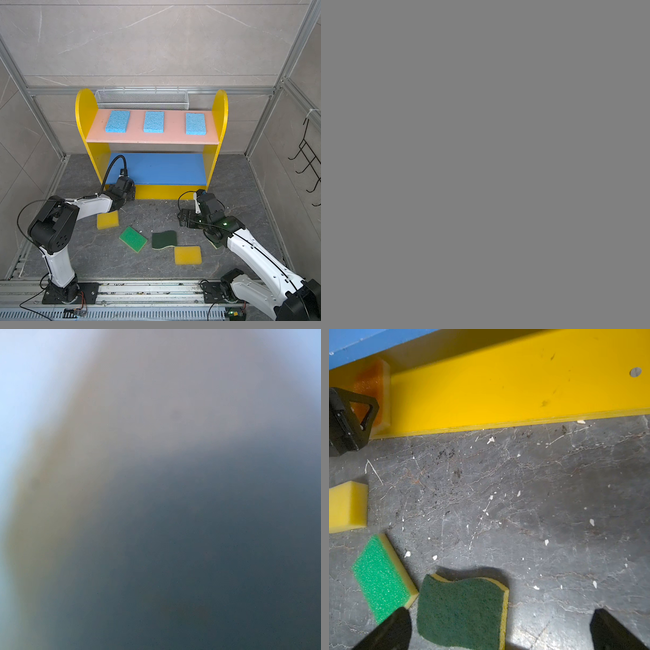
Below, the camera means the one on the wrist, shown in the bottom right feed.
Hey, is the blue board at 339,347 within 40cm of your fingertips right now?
yes

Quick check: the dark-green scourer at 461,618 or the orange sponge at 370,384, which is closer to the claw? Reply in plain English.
The dark-green scourer is closer.

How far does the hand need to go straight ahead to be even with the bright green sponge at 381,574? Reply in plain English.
Looks like 14.9cm.

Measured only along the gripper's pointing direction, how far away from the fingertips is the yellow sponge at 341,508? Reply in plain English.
23.1cm.

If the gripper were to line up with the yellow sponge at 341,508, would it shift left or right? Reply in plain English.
It's left for the yellow sponge at 341,508.

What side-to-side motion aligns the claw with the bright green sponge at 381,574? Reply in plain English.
16.8cm left, approximately.

